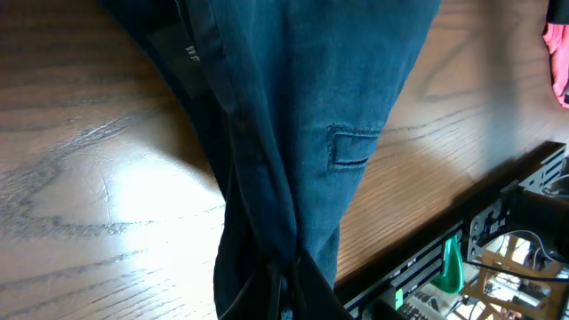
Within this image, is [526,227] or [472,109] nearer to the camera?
[472,109]

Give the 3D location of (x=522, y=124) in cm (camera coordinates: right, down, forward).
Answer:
(33.9, -5.1, 41.1)

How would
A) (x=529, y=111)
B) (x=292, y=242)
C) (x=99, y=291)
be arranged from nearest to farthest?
(x=292, y=242), (x=99, y=291), (x=529, y=111)

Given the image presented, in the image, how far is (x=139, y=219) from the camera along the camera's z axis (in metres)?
0.167

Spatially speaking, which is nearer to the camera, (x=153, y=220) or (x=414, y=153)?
(x=153, y=220)

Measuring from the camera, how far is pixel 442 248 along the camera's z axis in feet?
1.104

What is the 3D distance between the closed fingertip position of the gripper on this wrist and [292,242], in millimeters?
7

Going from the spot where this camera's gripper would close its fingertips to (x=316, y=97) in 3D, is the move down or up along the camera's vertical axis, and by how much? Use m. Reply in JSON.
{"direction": "up", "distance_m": 0.063}

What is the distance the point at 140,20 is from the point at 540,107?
53.9cm

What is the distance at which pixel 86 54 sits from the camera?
13.5 cm

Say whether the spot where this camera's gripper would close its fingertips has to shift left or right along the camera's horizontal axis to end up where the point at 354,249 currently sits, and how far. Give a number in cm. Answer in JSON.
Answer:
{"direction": "right", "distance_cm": 6.7}

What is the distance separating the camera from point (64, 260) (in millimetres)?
152

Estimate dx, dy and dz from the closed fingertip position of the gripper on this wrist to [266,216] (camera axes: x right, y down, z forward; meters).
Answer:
(-0.006, -0.014, 0.005)

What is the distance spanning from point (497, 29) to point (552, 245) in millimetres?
264

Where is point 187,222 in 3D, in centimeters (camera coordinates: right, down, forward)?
(-6.4, 4.0, 18.3)

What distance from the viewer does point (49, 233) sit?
145 millimetres

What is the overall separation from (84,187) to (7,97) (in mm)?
50

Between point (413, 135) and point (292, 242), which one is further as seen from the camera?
point (413, 135)

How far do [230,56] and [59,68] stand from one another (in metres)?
0.089

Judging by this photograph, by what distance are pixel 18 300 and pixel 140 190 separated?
3.07 inches

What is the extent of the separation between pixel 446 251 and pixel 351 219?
0.159m

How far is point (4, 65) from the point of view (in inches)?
4.79

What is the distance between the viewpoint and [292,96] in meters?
0.132

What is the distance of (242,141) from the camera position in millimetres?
105

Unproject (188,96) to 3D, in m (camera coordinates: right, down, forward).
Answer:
(-0.055, -0.035, 0.159)

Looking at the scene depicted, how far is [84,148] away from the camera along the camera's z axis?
144 mm

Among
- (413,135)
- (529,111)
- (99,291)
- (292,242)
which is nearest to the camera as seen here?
(292,242)
